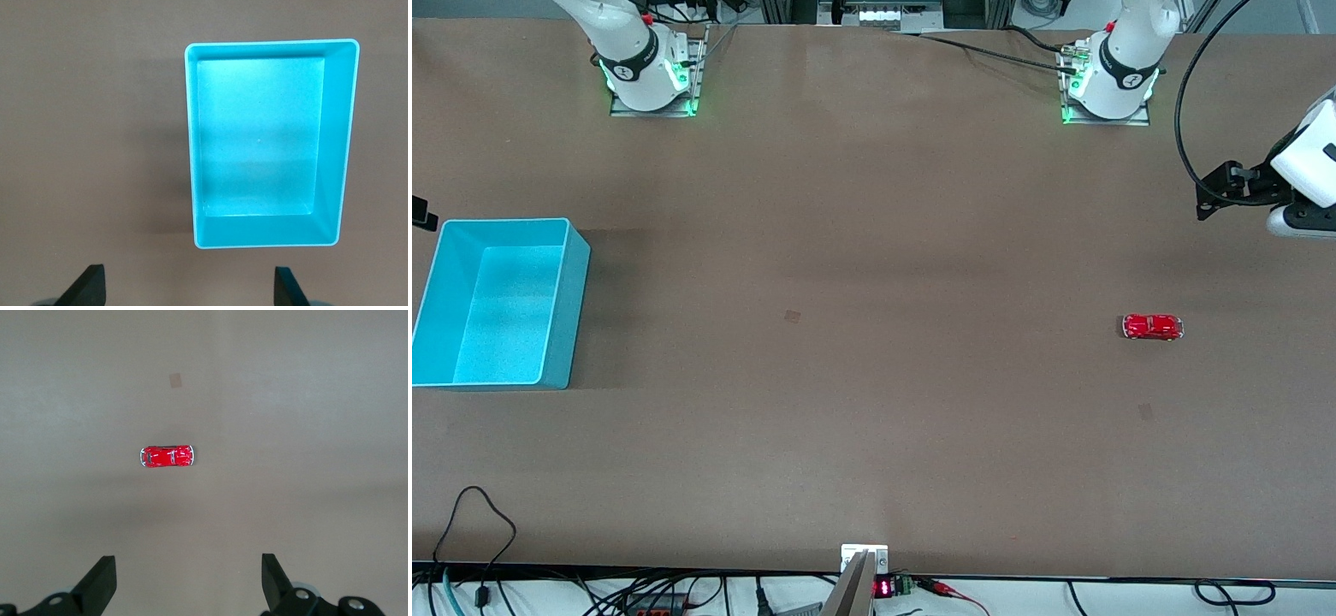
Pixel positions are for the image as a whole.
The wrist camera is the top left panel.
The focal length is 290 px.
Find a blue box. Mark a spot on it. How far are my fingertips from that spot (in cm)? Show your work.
Where the fingertips would meet: pixel (192, 274), depth ≈ 16.4 cm
Blue box: pixel (341, 146), depth ≈ 44.4 cm
Forward = object depth − fingertip depth = 44.4 − 16.4 = 28.0 cm
Right of the fingertips ≈ 21.2 cm
Down from the fingertips ≈ -9.6 cm
Total distance = √(forward² + right² + down²) = √(28.0² + 21.2² + (-9.6)²) = 36.4 cm
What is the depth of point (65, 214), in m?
0.577
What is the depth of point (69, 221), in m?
0.581
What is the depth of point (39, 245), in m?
0.598
